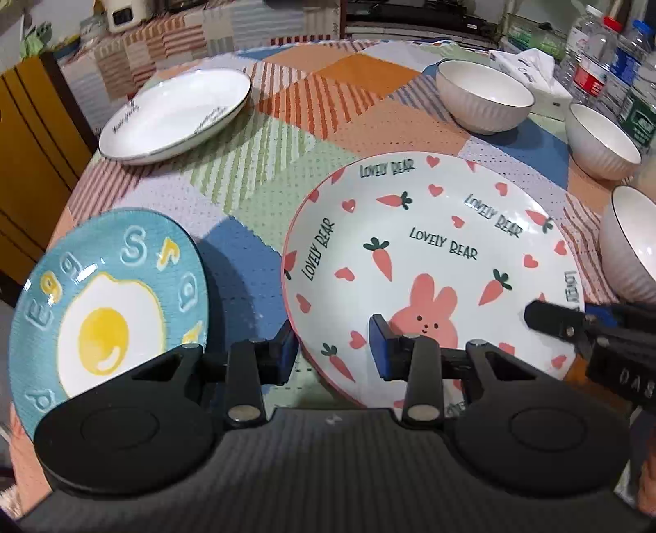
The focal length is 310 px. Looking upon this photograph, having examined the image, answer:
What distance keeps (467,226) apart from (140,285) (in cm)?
24.3

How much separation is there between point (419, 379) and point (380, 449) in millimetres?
29

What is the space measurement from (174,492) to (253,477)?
0.01 metres

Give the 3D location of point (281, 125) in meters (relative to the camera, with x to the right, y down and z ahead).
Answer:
(-0.054, -0.138, 0.308)

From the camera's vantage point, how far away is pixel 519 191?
0.651ft

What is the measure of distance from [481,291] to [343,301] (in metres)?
0.09

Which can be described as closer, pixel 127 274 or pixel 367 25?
pixel 127 274

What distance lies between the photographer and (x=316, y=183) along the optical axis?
0.832 feet

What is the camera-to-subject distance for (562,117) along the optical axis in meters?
0.34

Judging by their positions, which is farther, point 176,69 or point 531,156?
point 176,69

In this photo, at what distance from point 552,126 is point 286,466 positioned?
1.596 feet

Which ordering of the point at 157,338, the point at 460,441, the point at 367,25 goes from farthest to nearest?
the point at 367,25, the point at 157,338, the point at 460,441

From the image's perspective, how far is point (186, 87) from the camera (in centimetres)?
34.5

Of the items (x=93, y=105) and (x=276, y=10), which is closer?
(x=276, y=10)

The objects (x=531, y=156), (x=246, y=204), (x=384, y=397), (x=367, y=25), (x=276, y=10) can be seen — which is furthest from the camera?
(x=367, y=25)

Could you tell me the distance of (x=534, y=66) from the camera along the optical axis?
0.33 m

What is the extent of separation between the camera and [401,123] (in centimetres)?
30.8

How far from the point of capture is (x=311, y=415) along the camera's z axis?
0.200 feet

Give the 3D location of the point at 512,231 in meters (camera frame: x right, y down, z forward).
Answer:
(0.134, -0.016, 0.199)

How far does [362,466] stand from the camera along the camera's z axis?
4.5 centimetres

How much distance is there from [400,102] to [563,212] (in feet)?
0.75

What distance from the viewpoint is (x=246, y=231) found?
226 millimetres

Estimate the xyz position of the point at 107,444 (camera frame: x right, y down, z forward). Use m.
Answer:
(-0.045, 0.038, 0.039)
